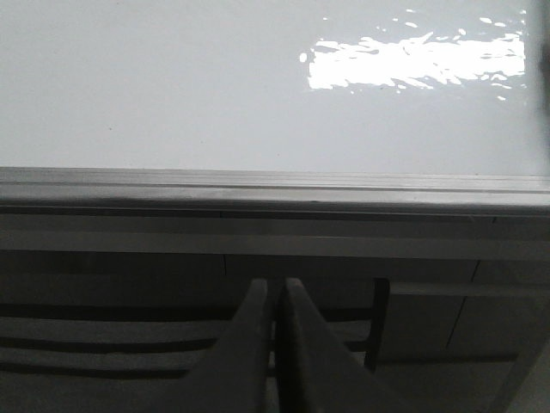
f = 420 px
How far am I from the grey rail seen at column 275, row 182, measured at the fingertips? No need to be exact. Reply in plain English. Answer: Approximately 126 mm.
